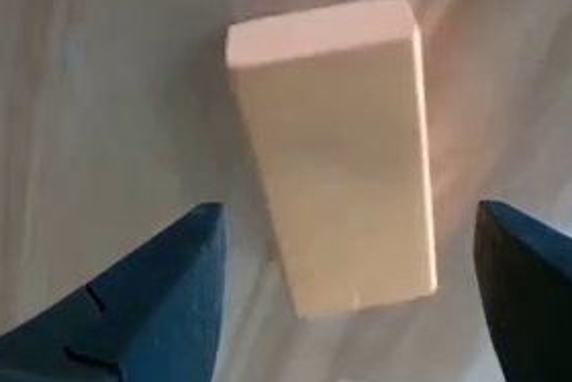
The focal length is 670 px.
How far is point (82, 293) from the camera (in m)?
0.073
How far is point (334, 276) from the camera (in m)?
0.131
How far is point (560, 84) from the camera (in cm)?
12.9
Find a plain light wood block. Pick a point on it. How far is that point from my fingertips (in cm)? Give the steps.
Where the fingertips would meet: pixel (359, 229), depth ≈ 10.9 cm
Plain light wood block: pixel (334, 156), depth ≈ 11.4 cm
Ahead = object depth - fingertip depth = 11.4 - 10.9 = 0.5 cm
Right of the fingertips ≈ -0.4 cm
Down from the fingertips ≈ -1.2 cm
Straight-line distance = √(ahead² + right² + down²) = √(0.5² + (-0.4)² + (-1.2)²) = 1.4 cm
